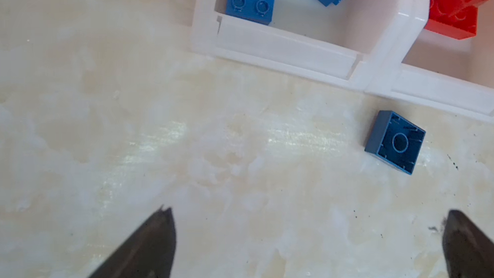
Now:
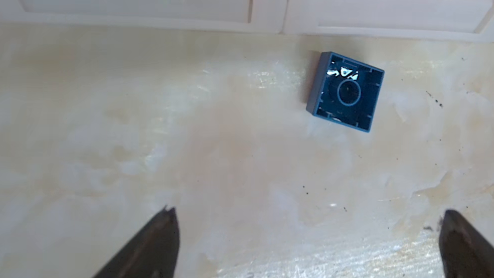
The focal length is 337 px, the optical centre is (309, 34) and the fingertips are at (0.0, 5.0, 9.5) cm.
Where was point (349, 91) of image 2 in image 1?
[401, 141]
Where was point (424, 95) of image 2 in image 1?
[445, 157]
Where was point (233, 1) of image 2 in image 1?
[343, 64]
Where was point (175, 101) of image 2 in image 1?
[275, 126]
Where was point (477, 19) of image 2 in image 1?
[492, 106]
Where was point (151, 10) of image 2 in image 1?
[291, 60]
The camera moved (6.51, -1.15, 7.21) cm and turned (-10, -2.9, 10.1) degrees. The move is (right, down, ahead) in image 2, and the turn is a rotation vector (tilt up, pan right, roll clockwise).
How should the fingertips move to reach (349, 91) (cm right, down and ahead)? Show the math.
In image 1: (401, 141)
Lens distortion: small
Corrected for the turn = (401, 141) rotated by (10, 2.9, -10.1) degrees = (428, 62)
Parallax in x = 428 − 349 = 79 px
Pixels from centre = 428 − 309 = 119 px
Depth = (focal length × move right − pixels from centre × move ahead) / parallax = (337 × 6.51 − 119 × 7.21) / 79 = (2193.87 − 857.99) / 79 = 1335.88 / 79 = 16.9 cm
Right of the camera ≈ 2.0 cm
Down from the camera ≈ 2.6 cm
From the fingertips = (right, down, depth) − fingertips = (2.0, 2.6, 16.9) − (0.0, 5.0, 9.5) = (2.0, -2.4, 7.4) cm
Between the fingers? no
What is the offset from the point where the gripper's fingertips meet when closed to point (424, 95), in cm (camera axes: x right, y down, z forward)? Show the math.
In image 1: (445, 157)
Lens distortion: small
Corrected for the turn = (445, 157) rotated by (10, 2.9, -10.1) degrees = (473, 70)
Parallax in x = 473 − 424 = 49 px
Pixels from centre = 473 − 309 = 164 px
Depth = (focal length × move right − pixels from centre × move ahead) / parallax = (337 × 6.51 − 164 × 7.21) / 49 = (2193.87 − 1182.44) / 49 = 1011.43 / 49 = 20.6 cm
Right of the camera ≈ 7.0 cm
Down from the camera ≈ 3.5 cm
From the fingertips = (right, down, depth) − fingertips = (7.0, 3.5, 20.6) − (0.0, 5.0, 9.5) = (7.0, -1.5, 11.1) cm
Between the fingers? no
